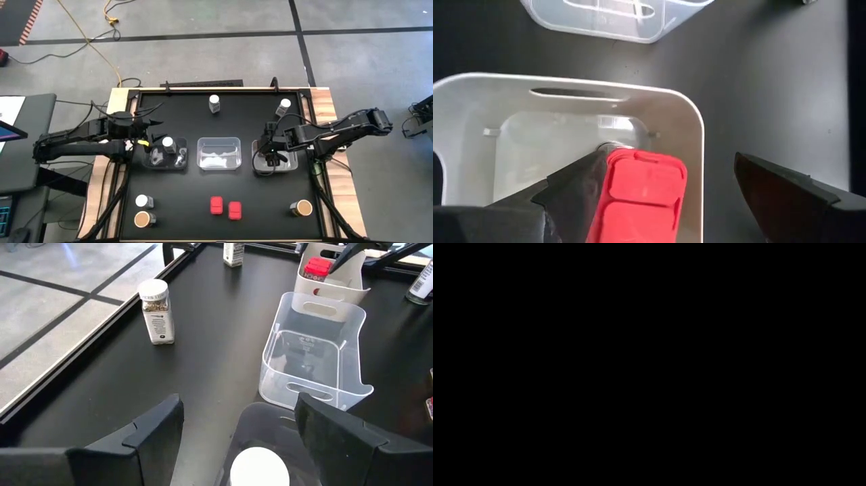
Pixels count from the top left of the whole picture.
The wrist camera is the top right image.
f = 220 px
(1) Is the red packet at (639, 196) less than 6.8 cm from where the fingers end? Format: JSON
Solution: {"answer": true}
